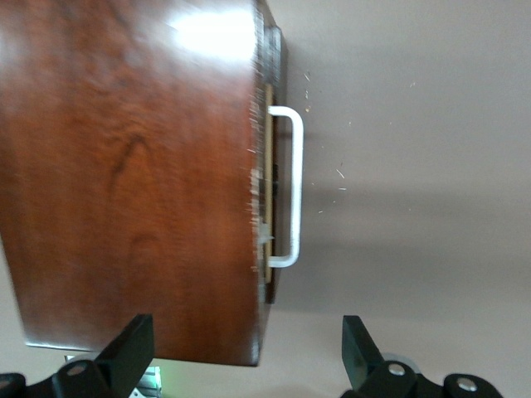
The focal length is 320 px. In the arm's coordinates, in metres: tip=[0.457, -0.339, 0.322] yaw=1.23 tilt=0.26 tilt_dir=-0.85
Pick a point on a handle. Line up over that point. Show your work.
Handle: at (277, 261)
Going straight down, the gripper lands at: (289, 176)
Offset right in the picture ≈ -0.002 m
Offset up in the picture ≈ -0.056 m
Picture right, in the arm's axes = (cos(yaw), sin(yaw)) = (cos(1.23), sin(1.23)) = (0.334, 0.942)
Picture up, in the arm's axes = (-sin(yaw), cos(yaw)) = (-0.942, 0.334)
Move = offset right * picture right + offset up * picture up = -0.002 * (0.334, 0.942) + (-0.056) * (-0.942, 0.334) = (0.052, -0.021) m
New position = tip + move = (0.457, -0.339) + (0.052, -0.021) = (0.509, -0.360) m
Distance to move = sqrt(0.052^2 + (-0.021)^2) = 0.056 m
Lined up to begin with (within 0.02 m)? 0.056 >= 0.02, so no
